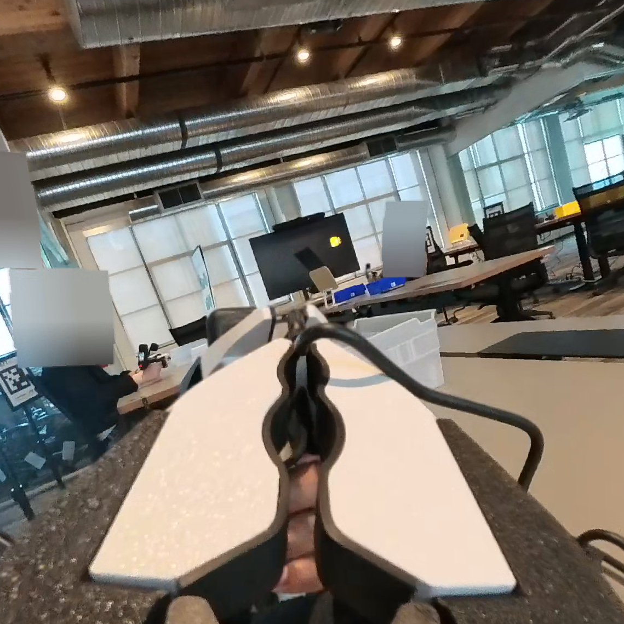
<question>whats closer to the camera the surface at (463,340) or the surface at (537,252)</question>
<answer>surface at (463,340)</answer>
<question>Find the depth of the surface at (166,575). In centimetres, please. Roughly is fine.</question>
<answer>6</answer>
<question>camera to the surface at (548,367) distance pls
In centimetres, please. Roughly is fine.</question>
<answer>53</answer>
